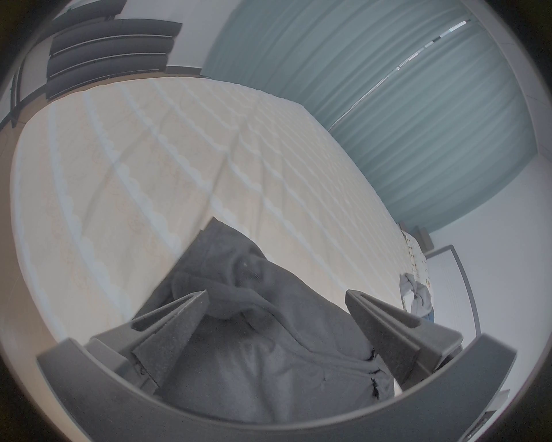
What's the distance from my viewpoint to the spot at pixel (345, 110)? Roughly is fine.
1038 millimeters from the camera.
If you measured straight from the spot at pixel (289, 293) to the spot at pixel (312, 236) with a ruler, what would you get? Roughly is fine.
Around 133 millimeters, point to point.
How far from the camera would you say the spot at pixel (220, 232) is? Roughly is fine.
The depth is 159 millimeters.
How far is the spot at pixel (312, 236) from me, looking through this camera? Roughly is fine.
Maybe 277 millimeters.
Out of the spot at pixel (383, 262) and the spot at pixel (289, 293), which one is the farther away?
The spot at pixel (383, 262) is the farther one.
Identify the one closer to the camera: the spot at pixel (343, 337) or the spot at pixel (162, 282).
The spot at pixel (162, 282) is closer to the camera.
